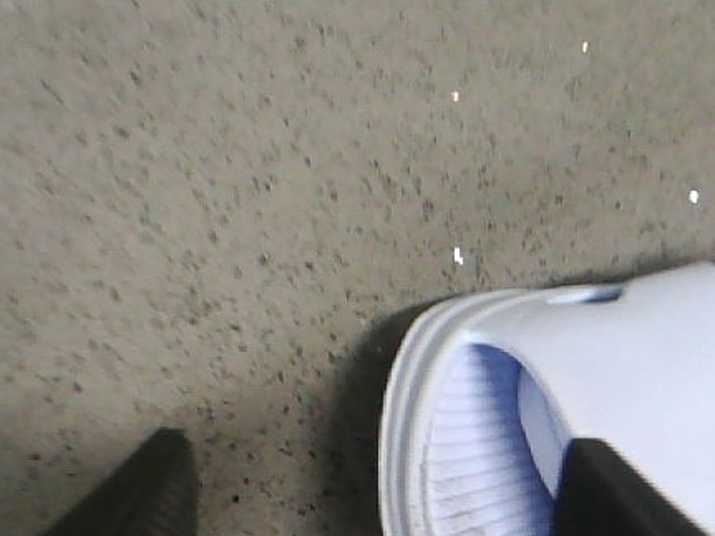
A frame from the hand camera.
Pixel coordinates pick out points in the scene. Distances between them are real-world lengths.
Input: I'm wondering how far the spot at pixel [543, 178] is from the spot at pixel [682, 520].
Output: My estimate is 22.3 cm.
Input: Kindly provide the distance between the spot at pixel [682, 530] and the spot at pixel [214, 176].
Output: They're about 17.1 cm apart.
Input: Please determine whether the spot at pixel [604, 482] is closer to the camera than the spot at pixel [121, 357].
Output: yes
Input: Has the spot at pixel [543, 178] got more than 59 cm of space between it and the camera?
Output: no
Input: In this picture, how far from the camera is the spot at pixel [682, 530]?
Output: Somewhere near 8.8 cm.
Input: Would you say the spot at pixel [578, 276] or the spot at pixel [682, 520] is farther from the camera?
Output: The spot at pixel [578, 276] is the more distant one.
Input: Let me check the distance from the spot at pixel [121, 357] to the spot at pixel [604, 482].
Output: The distance is about 13.6 cm.
